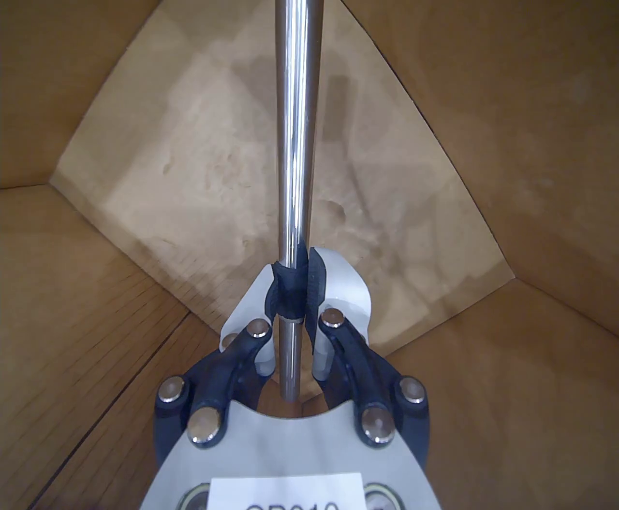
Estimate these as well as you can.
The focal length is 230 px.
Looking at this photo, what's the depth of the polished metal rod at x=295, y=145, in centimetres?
9.0
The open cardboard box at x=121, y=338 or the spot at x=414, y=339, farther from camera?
spot at x=414, y=339
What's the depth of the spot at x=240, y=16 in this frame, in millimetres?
127
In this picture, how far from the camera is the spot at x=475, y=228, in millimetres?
168
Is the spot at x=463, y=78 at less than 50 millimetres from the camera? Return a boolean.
False
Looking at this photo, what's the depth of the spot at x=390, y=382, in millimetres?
70
